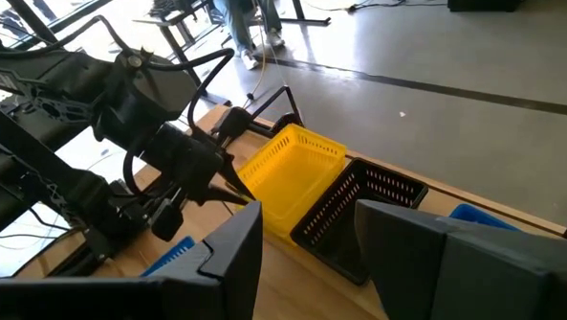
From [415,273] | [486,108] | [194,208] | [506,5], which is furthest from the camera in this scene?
[506,5]

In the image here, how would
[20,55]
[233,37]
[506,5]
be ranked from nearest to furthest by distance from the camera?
1. [20,55]
2. [506,5]
3. [233,37]

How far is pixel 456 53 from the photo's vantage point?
6.996 ft

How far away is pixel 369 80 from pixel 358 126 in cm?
50.1

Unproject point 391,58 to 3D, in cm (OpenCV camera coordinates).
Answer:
(81.5, -76.0, 232.8)

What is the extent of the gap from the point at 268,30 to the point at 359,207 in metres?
3.441

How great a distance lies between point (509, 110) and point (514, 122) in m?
0.096

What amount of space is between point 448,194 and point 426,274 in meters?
0.453

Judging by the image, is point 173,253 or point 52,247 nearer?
point 173,253

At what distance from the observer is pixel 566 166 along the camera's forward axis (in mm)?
1346

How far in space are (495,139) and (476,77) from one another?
1.810 ft

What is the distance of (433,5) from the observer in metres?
2.689

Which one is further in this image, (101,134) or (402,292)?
(101,134)

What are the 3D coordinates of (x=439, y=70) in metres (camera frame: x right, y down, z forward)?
(1.042, -0.598, 2.060)

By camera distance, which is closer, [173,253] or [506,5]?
[173,253]

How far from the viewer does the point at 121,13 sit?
10.847ft

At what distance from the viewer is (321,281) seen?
17.91 inches

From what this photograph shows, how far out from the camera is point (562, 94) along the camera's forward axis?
1609 mm

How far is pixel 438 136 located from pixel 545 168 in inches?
18.93

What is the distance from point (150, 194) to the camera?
27.21 inches

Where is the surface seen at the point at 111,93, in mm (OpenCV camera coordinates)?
(-190, -73, 341)

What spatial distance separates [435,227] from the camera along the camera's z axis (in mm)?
67

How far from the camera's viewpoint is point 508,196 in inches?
52.62
